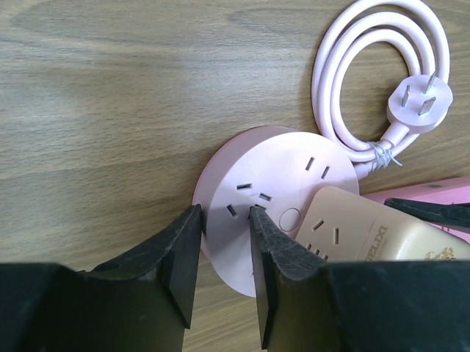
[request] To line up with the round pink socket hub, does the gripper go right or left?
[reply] right
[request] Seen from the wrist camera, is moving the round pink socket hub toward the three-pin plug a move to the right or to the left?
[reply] right
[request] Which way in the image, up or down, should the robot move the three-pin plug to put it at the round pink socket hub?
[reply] down
